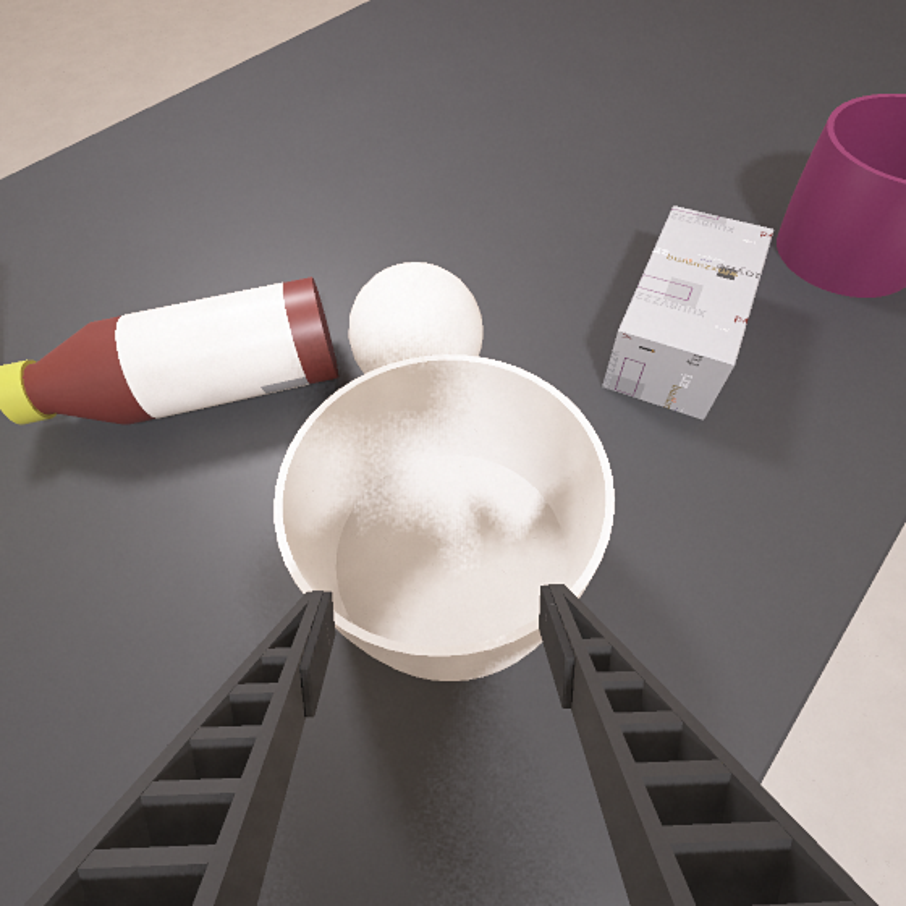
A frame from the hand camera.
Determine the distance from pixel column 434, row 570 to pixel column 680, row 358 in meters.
0.149
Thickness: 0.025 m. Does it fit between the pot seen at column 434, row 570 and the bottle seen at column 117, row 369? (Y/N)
Y
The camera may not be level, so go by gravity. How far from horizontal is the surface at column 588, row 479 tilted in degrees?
87
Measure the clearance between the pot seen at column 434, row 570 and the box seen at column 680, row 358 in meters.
0.065
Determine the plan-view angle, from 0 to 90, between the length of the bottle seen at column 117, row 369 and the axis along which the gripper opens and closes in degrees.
13
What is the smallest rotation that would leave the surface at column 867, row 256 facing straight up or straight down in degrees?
86
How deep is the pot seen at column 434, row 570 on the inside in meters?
0.065
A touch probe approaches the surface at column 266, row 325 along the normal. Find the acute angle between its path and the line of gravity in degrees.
31
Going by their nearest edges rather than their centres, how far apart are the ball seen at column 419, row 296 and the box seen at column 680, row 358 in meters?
0.064
